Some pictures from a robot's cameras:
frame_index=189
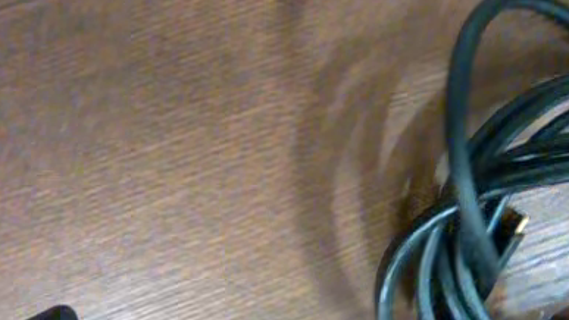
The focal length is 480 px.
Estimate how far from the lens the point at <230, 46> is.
Approximately 15.7 centimeters.
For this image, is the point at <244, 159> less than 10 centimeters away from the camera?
Nope.
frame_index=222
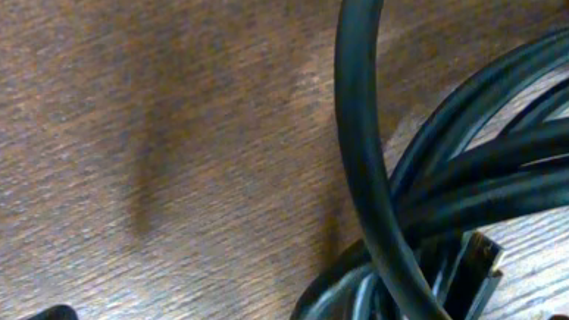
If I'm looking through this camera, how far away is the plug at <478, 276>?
Approximately 10.4 centimeters.
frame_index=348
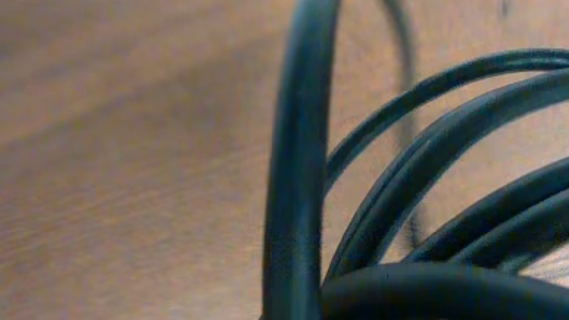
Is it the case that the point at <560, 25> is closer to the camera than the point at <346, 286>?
Nope.
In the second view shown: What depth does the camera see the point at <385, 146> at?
Approximately 11.3 centimeters.
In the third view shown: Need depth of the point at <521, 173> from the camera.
Approximately 33.5 centimeters.
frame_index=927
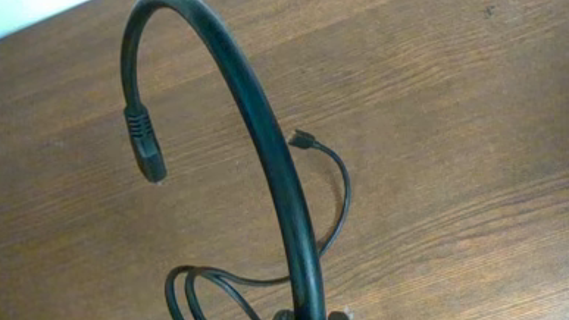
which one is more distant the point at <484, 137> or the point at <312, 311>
The point at <484, 137>.
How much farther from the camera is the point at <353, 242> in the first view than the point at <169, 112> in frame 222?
5.8 centimeters.
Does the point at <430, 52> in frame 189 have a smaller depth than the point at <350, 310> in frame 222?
Nope.
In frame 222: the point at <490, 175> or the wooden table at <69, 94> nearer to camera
The point at <490, 175>.
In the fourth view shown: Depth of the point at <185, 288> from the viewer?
Approximately 50.4 centimeters.
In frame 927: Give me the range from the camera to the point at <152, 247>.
Approximately 52.2 centimeters.
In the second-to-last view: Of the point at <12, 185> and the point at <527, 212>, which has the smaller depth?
The point at <527, 212>.
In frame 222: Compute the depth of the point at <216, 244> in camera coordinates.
Approximately 11.8 centimeters.
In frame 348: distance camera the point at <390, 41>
Approximately 36.6 centimeters.
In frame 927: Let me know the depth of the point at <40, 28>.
Approximately 60.8 centimeters.
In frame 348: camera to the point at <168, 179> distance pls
Approximately 40.3 centimeters.
